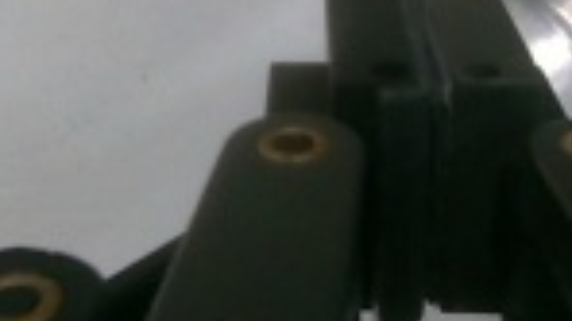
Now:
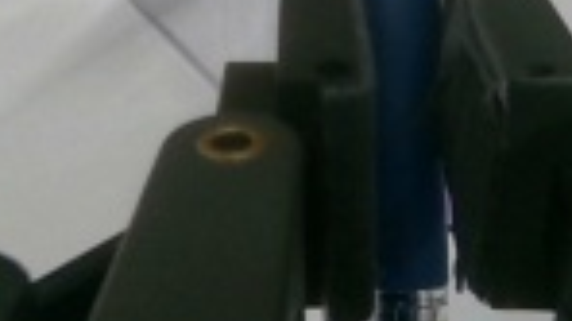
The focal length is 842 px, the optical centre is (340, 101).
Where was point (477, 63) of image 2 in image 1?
on the gripper
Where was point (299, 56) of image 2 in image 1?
on the gripper
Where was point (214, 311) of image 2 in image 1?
on the gripper
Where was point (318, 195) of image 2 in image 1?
on the gripper
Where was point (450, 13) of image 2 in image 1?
on the gripper
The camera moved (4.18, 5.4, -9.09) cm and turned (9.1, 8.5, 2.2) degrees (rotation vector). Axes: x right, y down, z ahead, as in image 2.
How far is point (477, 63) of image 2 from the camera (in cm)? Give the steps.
Match in image 1: it moves with the camera, so can't triangulate
Depth by eye ≈ 9.1 cm
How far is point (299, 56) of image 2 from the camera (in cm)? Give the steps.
Match in image 1: it moves with the camera, so can't triangulate
Depth by eye ≈ 8.9 cm
